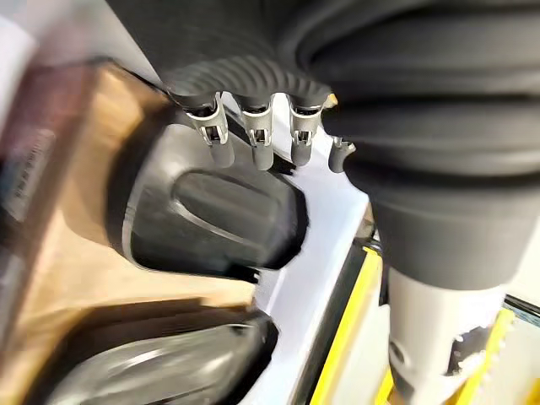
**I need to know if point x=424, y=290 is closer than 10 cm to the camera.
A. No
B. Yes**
B. Yes

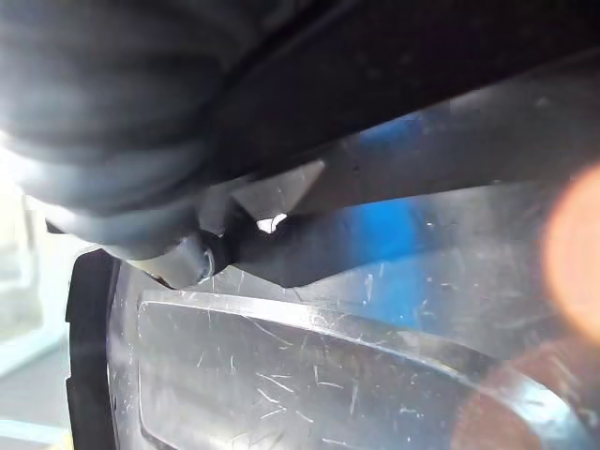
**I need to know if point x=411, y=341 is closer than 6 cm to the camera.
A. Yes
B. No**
B. No

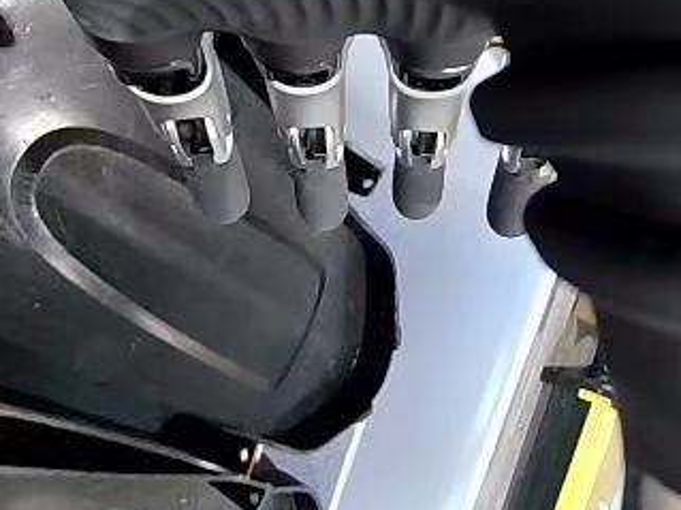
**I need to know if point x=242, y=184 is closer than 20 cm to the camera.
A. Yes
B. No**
A. Yes

